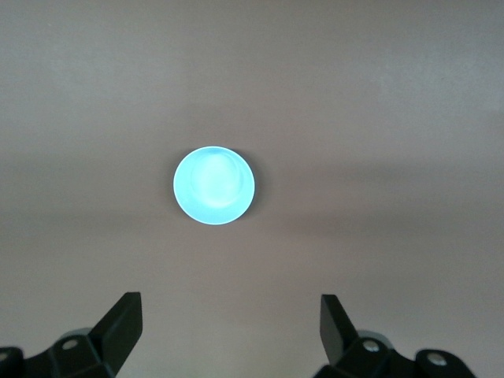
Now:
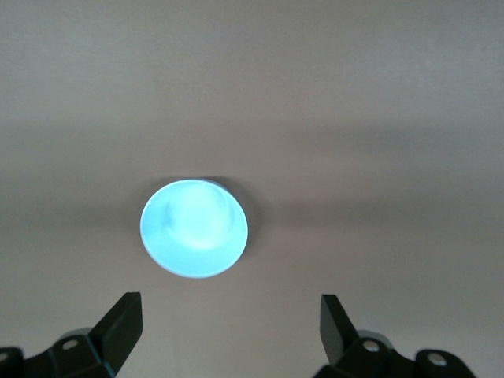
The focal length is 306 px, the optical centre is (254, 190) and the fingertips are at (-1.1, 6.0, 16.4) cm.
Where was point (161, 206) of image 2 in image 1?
[188, 170]
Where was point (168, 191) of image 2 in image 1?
[194, 158]
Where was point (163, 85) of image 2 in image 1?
[193, 75]
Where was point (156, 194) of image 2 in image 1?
[186, 158]
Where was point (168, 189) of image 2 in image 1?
[194, 155]
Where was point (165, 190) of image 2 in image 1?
[192, 155]
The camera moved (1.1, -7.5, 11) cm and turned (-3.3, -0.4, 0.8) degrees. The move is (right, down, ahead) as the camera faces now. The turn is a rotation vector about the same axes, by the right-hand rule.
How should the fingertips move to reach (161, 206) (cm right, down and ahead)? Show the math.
Same point in image 1: (188, 170)
Lens distortion: small
Without the rotation = (188, 170) rotated by (3.3, 0.4, -0.8) degrees = (189, 153)
Shift in y = 153 - 206 = -53 px
Pixels from centre = 153 - 190 = -37 px
Depth = (focal length * move down - pixels from centre * move ahead) / shift = (306 * (-7.5) - (-37) * 11) / (-53) = (-2295 - (-407)) / (-53) = -1888 / (-53) = 35.6 cm
Right of the camera = (x - centre x) * depth / focal length = (161 - 254) * 35.6 / 306 = -10.8 cm
Down from the camera = (y - centre y) * depth / focal length = (206 - 190) * 35.6 / 306 = 1.9 cm
From the fingertips = (right, down, depth) - fingertips = (-10.8, 1.9, 35.6) - (-1.1, 6.0, 16.4) = (-9.7, -4.1, 19.2) cm
Between the fingers? no
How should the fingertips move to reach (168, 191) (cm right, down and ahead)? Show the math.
Same point in image 1: (194, 158)
Lens distortion: small
Without the rotation = (194, 158) rotated by (3.3, 0.4, -0.8) degrees = (195, 141)
Shift in y = 141 - 191 = -50 px
Pixels from centre = 141 - 190 = -49 px
Depth = (focal length * move down - pixels from centre * move ahead) / shift = (306 * (-7.5) - (-49) * 11) / (-50) = (-2295 - (-539)) / (-50) = -1756 / (-50) = 35.1 cm
Right of the camera = (x - centre x) * depth / focal length = (168 - 254) * 35.1 / 306 = -9.9 cm
Down from the camera = (y - centre y) * depth / focal length = (191 - 190) * 35.1 / 306 = 0.1 cm
From the fingertips = (right, down, depth) - fingertips = (-9.9, 0.1, 35.1) - (-1.1, 6.0, 16.4) = (-8.8, -5.9, 18.7) cm
Between the fingers? no
